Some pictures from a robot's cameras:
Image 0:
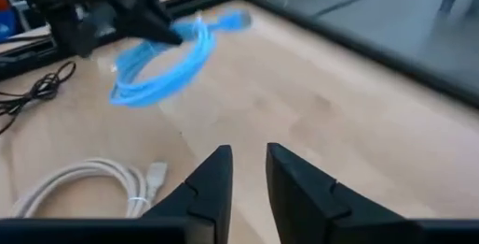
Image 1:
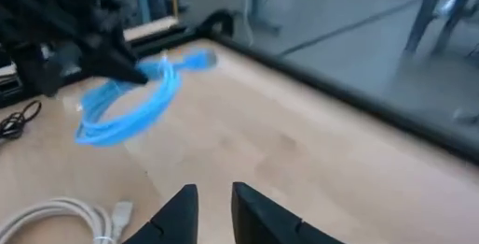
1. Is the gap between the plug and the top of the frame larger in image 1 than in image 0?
yes
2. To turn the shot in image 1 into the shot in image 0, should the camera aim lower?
yes
